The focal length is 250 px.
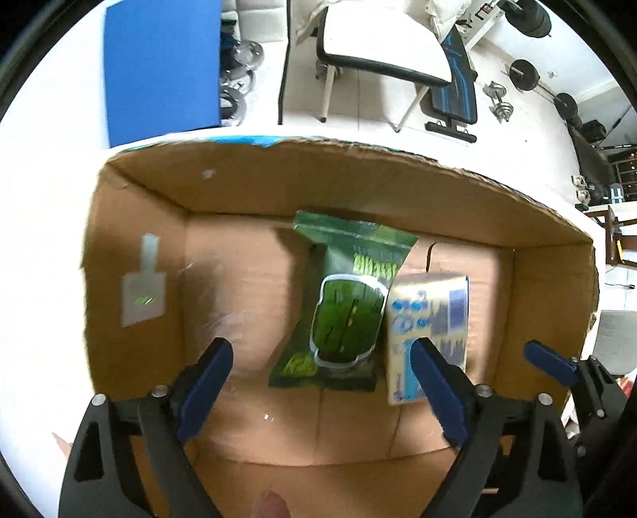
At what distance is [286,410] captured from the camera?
0.21 metres

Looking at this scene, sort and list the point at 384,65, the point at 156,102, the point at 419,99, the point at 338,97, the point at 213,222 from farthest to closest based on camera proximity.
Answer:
the point at 338,97 > the point at 419,99 > the point at 384,65 > the point at 156,102 > the point at 213,222

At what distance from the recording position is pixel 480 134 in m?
0.91

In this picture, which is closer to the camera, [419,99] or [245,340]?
[245,340]

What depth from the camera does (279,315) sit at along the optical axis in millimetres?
204

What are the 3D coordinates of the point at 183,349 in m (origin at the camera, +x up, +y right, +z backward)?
(-0.075, -0.122, -0.193)

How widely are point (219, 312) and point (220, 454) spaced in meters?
0.18

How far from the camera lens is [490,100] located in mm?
903

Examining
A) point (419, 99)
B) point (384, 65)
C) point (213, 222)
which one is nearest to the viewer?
point (213, 222)

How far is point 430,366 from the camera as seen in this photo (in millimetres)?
95

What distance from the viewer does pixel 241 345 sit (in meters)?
0.20

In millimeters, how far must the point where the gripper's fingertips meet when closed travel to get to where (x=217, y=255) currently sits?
116

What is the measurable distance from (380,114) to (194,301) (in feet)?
3.38

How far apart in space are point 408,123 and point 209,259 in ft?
3.45

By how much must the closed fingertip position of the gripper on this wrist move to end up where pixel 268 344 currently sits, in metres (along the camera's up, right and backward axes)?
(-0.033, -0.042, -0.075)

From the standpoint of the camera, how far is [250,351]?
204 millimetres

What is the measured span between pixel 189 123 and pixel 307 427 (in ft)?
1.90

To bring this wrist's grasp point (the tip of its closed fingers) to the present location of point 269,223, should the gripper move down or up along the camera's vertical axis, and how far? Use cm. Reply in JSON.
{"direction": "up", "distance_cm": 7.2}

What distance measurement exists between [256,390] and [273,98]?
2.018ft

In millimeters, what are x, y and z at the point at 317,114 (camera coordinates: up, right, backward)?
(622, 11, -840)

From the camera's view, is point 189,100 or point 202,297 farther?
point 189,100

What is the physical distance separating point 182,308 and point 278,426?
153 mm

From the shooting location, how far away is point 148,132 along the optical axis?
403mm

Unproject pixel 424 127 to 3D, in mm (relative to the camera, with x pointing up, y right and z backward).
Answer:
(634, 491, -880)

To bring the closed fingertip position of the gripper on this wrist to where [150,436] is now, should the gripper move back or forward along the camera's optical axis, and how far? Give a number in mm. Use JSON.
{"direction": "back", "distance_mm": 85}

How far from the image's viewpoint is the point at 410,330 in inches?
6.05

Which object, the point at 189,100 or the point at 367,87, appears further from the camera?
the point at 367,87
